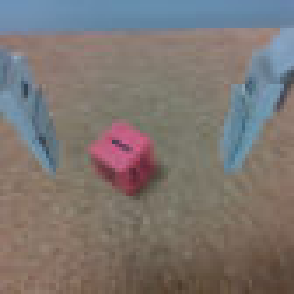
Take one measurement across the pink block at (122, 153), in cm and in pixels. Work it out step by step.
Real size ≈ 4.5 cm
Edge pixels: (103, 134), (145, 176)
Size in the image = √((145 − 103)² + (176 − 134)²) = 59 px
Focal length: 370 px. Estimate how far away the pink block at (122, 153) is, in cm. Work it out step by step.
Distance from the camera = focal length × real size ÷ size in the image = 370 × 4.5 ÷ 59 = 28.2 cm
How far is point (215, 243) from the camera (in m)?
0.259
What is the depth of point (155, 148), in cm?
31.0
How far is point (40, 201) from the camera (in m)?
0.292
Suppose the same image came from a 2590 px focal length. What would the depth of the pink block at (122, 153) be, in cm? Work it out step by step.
Distance from the camera = focal length × real size ÷ size in the image = 2590 × 4.5 ÷ 59 = 197.5 cm
